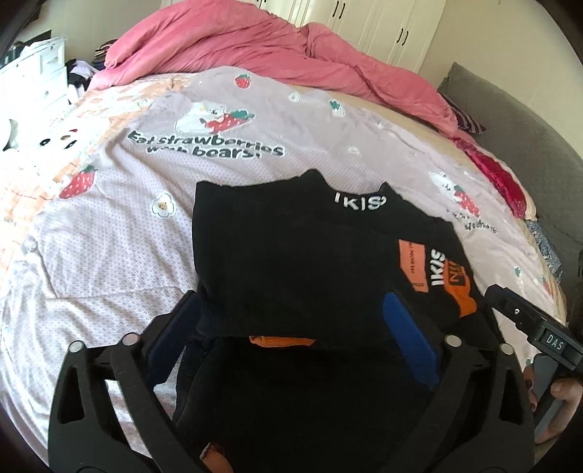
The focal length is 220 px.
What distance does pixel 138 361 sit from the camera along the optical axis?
0.179 feet

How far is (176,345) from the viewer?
7.6cm

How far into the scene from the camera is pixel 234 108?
411mm

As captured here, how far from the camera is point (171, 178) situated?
25.1 cm

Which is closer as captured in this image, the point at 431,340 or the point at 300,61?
the point at 431,340

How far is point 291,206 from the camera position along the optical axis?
0.260 m

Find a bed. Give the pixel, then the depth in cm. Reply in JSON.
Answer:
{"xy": [109, 226], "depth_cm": 18.5}

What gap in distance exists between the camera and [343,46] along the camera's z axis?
2.615 ft

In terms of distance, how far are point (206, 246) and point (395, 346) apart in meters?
0.201

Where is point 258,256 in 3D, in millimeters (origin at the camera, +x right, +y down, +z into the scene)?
(-29, 23, 203)

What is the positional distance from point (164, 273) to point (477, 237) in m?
0.543

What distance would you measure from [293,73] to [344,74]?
24.3 centimetres

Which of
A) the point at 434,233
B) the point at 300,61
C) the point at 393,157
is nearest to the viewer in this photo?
the point at 434,233

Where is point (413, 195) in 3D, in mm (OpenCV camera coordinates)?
(226, -66, 366)

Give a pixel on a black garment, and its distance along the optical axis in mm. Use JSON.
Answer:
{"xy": [291, 262], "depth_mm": 211}

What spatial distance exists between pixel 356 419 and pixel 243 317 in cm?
12.6

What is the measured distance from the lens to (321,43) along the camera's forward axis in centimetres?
82.0

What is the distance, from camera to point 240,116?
0.390 meters

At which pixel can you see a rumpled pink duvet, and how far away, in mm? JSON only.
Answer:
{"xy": [254, 47], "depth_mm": 659}
